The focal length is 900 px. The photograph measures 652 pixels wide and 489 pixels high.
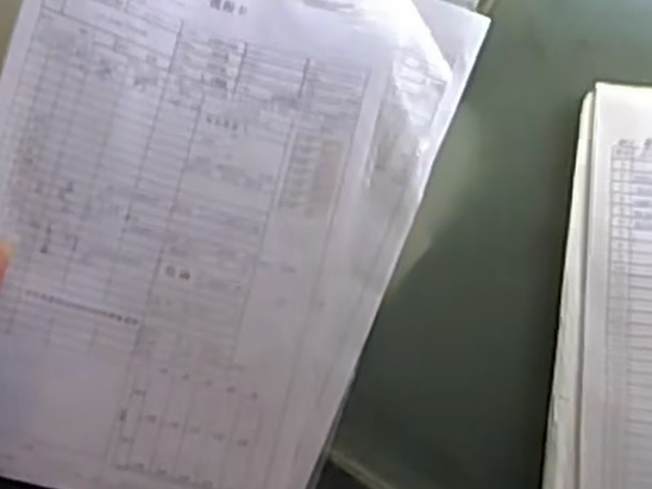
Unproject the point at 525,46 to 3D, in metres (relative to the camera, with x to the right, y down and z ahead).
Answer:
(0.113, -0.116, 0.551)

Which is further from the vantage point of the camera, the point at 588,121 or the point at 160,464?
the point at 588,121

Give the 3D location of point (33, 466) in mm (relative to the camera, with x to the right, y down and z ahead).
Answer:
(-154, 117, 462)

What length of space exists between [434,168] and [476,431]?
0.148 meters

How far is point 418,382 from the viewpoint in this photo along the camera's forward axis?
52.0cm

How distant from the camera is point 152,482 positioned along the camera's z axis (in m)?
0.479

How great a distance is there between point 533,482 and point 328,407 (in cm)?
11.7

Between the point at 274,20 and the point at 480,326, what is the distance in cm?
21.0

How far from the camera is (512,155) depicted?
1.778 feet

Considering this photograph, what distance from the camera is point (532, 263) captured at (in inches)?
21.15

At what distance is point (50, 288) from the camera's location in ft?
1.542

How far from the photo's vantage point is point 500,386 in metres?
0.527

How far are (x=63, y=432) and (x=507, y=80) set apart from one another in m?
0.320

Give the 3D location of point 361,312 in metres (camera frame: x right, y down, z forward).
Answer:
(0.017, 0.037, 0.510)

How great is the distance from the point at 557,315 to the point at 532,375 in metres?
0.036

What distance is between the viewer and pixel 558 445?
52.0cm

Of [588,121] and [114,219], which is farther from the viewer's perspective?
[588,121]

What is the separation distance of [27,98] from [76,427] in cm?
17.7

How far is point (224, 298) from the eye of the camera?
49.8cm

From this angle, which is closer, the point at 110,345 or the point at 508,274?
the point at 110,345

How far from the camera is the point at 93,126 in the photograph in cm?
47.8
